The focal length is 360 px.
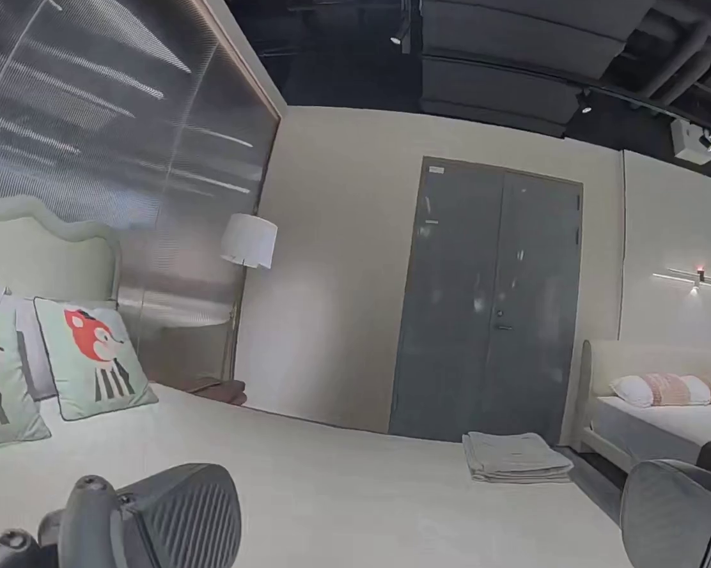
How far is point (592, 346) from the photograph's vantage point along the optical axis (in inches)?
93.80

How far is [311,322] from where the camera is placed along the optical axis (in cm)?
294.5

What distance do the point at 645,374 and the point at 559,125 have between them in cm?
226.2

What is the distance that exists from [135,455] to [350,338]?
7.173 ft

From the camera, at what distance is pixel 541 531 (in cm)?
57.7

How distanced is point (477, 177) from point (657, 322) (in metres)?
2.10

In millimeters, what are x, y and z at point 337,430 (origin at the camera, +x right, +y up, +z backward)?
(-78, -520, -1236)

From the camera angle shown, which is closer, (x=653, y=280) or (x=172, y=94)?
(x=172, y=94)

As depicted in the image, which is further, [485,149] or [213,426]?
[485,149]

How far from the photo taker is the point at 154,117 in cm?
171.1

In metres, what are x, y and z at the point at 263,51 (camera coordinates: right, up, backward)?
(-1.110, 2.478, -3.396)

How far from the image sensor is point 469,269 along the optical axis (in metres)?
2.79

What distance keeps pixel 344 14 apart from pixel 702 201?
13.409ft

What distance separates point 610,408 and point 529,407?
712 millimetres

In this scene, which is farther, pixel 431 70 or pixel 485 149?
pixel 485 149

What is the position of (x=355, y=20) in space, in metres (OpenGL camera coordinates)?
(-0.139, 2.622, -3.042)

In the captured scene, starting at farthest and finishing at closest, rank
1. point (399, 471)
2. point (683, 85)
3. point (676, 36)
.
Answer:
1. point (683, 85)
2. point (676, 36)
3. point (399, 471)

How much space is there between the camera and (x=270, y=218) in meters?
3.11

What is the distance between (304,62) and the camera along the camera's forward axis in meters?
3.29

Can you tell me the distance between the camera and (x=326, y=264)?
117.28 inches

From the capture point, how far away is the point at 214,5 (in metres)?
1.79

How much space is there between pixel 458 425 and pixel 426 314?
37.13 inches

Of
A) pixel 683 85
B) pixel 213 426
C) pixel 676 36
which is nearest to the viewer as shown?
pixel 213 426
